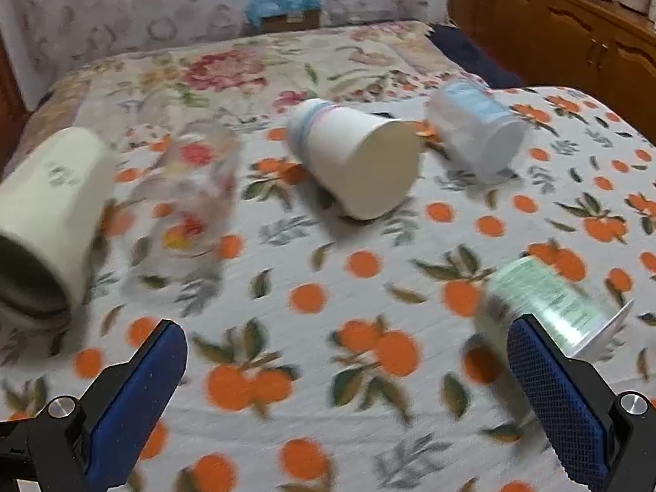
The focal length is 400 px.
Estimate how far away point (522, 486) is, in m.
0.144
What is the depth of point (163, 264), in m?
0.242
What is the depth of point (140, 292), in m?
0.225
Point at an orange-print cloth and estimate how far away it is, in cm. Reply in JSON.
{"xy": [335, 455], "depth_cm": 16.1}
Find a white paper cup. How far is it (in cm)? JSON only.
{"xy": [365, 158], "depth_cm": 24.2}
